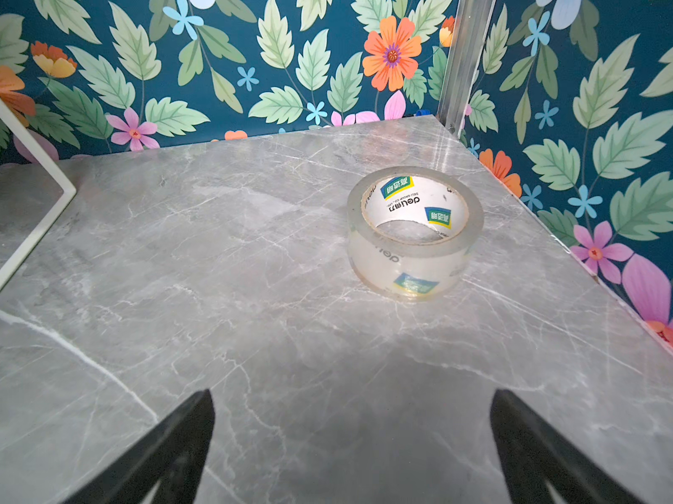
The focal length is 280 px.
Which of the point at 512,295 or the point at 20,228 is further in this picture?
the point at 20,228

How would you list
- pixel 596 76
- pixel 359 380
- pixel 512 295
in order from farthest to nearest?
pixel 596 76, pixel 512 295, pixel 359 380

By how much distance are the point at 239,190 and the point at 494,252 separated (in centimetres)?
26.2

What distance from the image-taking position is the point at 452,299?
0.212 meters

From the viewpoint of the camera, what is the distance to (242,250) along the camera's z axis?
25.7cm

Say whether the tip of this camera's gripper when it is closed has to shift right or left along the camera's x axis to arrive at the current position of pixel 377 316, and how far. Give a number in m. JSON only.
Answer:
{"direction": "right", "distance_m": 0.027}

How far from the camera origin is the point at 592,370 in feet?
0.573

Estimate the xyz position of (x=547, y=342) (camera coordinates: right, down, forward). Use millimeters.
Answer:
(145, 58, 188)

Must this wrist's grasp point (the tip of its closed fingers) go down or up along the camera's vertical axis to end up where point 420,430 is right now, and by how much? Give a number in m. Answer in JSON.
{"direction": "down", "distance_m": 0.047}

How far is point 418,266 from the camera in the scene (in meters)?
0.192

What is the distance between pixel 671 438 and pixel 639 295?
14.8 cm

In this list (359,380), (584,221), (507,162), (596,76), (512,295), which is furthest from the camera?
(507,162)

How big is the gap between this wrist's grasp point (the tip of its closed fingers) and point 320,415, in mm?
85

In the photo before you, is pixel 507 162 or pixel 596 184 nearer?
pixel 596 184

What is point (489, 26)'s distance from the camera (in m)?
0.362

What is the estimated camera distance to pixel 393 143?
37.3 centimetres

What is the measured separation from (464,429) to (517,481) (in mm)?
23

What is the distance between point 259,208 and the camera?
29.5 cm

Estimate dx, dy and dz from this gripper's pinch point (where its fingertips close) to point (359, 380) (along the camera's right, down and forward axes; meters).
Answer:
(0.012, 0.028, 0.084)

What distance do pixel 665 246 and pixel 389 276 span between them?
23.7cm

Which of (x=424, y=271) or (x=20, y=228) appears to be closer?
(x=424, y=271)

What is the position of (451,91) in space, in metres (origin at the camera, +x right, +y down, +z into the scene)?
(0.181, -0.235, 0.425)

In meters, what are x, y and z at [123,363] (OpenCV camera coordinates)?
(-0.139, 0.069, 0.196)

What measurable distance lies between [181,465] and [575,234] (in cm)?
38.1

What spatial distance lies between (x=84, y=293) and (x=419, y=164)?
1.124 ft

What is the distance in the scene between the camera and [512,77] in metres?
0.342

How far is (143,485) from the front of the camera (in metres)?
0.070
